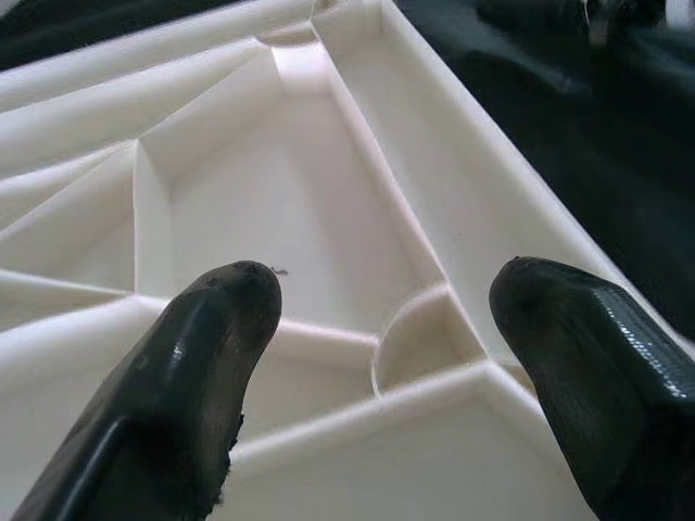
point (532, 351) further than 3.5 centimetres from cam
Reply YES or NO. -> YES
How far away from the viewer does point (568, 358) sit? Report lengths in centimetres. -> 7.1 centimetres
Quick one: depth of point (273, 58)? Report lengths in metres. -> 0.236 metres
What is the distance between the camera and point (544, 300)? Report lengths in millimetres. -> 80 millimetres
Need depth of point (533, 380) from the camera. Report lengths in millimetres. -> 85 millimetres
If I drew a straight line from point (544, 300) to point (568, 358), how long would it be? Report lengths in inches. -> 0.5 inches
